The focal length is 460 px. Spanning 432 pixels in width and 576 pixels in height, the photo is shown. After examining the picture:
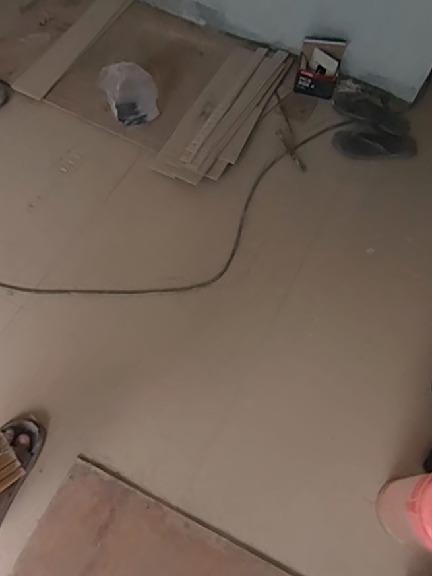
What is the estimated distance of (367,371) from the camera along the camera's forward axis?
1158 millimetres

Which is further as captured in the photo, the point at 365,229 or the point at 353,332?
the point at 365,229

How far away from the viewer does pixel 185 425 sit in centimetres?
108.3

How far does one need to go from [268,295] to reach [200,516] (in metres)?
0.562

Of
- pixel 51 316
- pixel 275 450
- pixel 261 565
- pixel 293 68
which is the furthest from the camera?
pixel 293 68

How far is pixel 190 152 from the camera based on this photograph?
136.1 centimetres

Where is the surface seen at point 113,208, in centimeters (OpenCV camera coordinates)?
(-30.3, -23.5, 135.3)

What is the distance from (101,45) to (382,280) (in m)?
1.185

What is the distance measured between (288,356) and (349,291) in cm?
25.6

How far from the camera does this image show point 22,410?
3.649ft

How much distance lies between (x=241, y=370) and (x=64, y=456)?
462 millimetres

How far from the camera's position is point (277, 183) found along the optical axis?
53.55 inches

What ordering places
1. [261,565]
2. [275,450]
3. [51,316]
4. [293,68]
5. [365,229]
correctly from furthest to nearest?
[293,68]
[365,229]
[51,316]
[275,450]
[261,565]

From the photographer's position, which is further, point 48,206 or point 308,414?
point 48,206

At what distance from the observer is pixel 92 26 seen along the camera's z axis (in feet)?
5.197

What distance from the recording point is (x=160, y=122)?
4.695ft

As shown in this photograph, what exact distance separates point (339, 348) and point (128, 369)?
0.545 metres

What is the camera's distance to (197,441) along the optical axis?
1073 mm

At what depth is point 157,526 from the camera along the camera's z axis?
3.258 feet

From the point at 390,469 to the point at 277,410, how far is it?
0.286 metres

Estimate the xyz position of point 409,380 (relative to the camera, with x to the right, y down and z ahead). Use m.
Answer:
(0.481, 0.230, 1.142)

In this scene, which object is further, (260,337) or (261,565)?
(260,337)

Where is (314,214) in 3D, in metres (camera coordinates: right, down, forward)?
(0.287, -0.216, 1.336)
